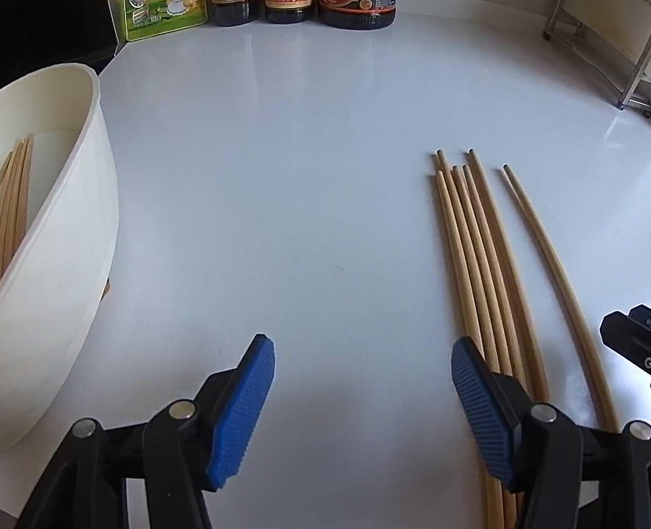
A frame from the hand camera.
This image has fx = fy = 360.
- the white counter at column 340, row 165 distance to camera: 22.8 cm
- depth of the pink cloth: not in frame
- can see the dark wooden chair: no
- metal rack pixel: column 619, row 31
- the white bowl observed depth: 12.5 cm
